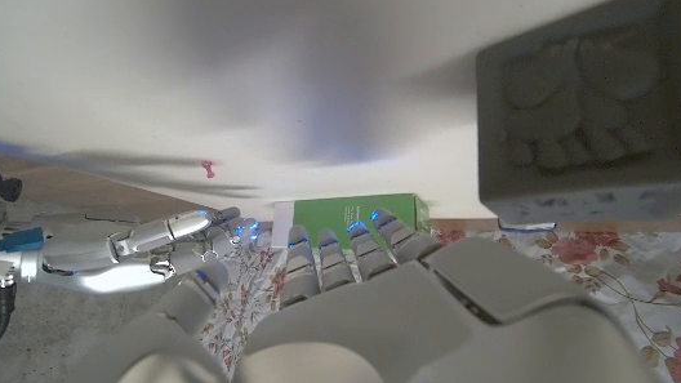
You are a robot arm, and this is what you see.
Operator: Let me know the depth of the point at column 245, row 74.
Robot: 14.2 cm.
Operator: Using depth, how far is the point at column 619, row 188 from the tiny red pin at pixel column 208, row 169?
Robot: 29.9 cm.
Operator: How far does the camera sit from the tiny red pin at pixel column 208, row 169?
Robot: 29.3 cm.
